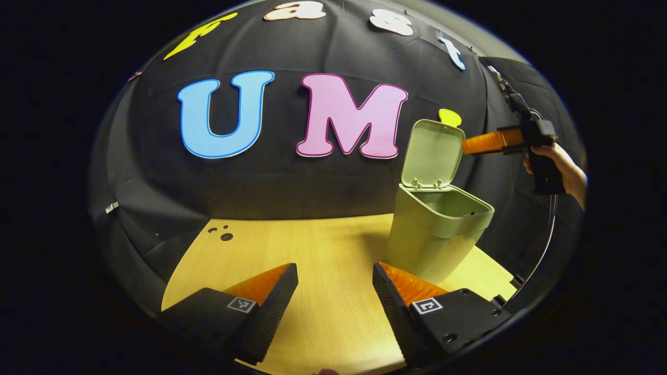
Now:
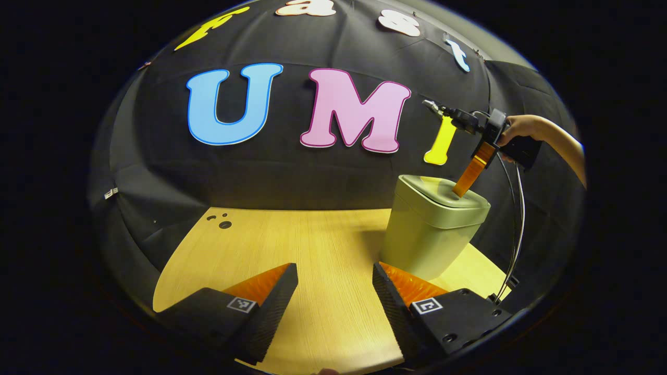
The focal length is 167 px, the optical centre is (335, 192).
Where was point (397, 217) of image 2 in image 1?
[399, 225]
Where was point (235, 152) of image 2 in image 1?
[231, 165]
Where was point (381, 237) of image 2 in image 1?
[384, 244]
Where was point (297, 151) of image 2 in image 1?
[295, 161]
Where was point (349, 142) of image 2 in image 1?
[347, 150]
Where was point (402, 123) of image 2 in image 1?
[400, 127]
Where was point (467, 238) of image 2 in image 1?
[473, 240]
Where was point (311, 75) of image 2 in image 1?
[304, 81]
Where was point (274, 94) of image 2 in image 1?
[267, 103]
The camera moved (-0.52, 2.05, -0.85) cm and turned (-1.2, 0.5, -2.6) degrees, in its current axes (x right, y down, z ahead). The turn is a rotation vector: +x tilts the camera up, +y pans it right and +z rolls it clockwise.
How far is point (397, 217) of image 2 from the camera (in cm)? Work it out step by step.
Same point in image 1: (399, 225)
Lens distortion: too large to triangulate
Estimated depth ≈ 40.6 cm
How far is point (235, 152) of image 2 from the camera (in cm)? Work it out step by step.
Same point in image 1: (231, 165)
Lens distortion: too large to triangulate
Estimated depth ≈ 46.3 cm
